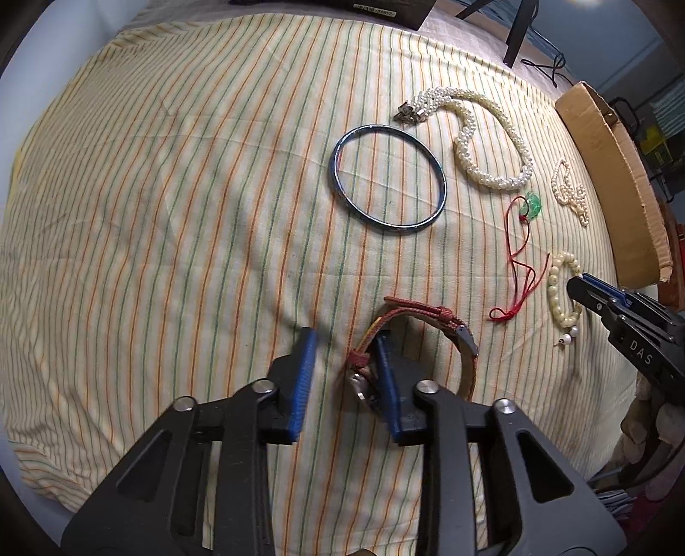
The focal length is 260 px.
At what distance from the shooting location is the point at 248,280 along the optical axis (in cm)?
11.6

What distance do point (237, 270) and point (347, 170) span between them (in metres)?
0.076

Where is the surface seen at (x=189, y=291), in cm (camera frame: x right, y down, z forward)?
(-7.3, 1.0, 10.9)

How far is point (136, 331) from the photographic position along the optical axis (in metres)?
0.100

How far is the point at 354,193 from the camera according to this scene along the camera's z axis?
0.132 m

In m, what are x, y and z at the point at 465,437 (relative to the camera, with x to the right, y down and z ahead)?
(0.032, 0.044, 0.053)

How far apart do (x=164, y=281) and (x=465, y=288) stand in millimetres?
157

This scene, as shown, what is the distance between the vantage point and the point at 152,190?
11.2 cm

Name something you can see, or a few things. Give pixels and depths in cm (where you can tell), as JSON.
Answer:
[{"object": "red-strapped watch", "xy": [434, 321], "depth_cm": 11.4}, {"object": "cloth", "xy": [171, 213], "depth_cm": 11.2}, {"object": "blue bangle", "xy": [387, 180]}, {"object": "thick pearl rope", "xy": [483, 141]}]

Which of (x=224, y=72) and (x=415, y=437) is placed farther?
(x=224, y=72)

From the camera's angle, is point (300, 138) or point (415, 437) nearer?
point (415, 437)

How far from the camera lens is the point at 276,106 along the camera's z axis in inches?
5.28

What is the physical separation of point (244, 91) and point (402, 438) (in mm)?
194

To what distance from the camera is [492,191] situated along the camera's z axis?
0.152 metres

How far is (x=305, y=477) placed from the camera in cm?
10.3

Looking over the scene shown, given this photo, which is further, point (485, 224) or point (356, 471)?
point (485, 224)

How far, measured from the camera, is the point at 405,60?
165 millimetres
